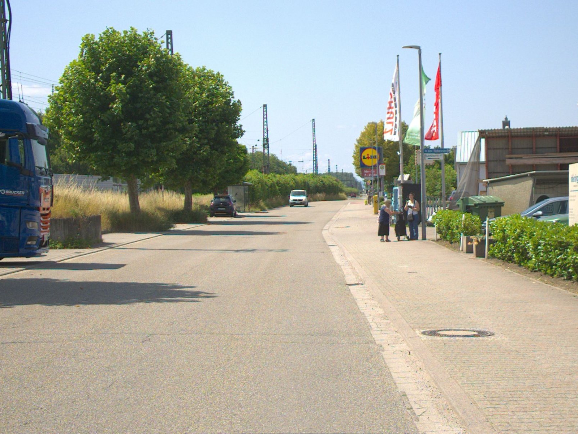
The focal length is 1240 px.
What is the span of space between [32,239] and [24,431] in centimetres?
1982

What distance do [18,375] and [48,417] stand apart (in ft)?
7.04

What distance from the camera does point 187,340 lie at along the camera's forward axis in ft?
43.5

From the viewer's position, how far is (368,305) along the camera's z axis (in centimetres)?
1767

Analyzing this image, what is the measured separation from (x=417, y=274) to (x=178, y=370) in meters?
13.4

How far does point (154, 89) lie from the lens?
178 ft

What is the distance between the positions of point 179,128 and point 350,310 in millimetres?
38966

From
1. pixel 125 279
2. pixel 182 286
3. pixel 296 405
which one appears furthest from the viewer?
pixel 125 279

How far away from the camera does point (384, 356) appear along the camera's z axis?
12015 mm

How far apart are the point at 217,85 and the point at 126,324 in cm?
5751

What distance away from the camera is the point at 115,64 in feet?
179

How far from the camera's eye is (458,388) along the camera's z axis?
31.6ft

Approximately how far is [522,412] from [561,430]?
642 millimetres

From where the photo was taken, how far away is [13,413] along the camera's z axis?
8.86m

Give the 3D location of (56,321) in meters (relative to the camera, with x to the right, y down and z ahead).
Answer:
(-2.86, 1.28, 15.28)

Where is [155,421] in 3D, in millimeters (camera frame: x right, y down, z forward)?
(-914, 1391, 8487)

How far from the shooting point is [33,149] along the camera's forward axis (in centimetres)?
2726

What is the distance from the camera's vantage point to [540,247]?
76.3 feet

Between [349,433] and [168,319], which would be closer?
[349,433]

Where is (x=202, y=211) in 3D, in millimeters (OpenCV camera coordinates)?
(-5136, -336, 73385)

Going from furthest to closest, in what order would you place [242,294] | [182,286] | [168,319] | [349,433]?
[182,286]
[242,294]
[168,319]
[349,433]

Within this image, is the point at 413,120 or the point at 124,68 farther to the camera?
the point at 413,120

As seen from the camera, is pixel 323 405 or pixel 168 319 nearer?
pixel 323 405
